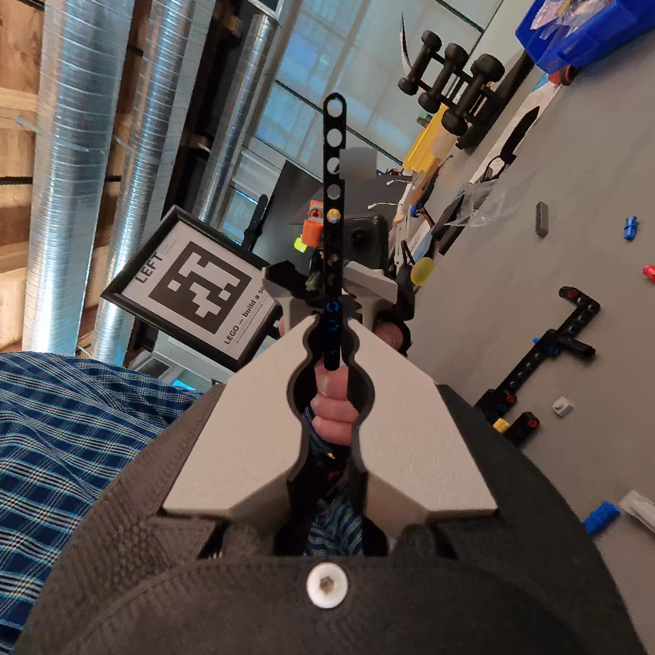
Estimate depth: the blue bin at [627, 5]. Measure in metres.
0.32 m
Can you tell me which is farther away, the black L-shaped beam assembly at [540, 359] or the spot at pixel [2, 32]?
The spot at pixel [2, 32]
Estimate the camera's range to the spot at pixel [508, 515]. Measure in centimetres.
6 cm
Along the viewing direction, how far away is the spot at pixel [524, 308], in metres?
0.28 m
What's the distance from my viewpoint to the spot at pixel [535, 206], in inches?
15 in
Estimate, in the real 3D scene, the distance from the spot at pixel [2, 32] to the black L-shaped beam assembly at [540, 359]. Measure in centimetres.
359 cm
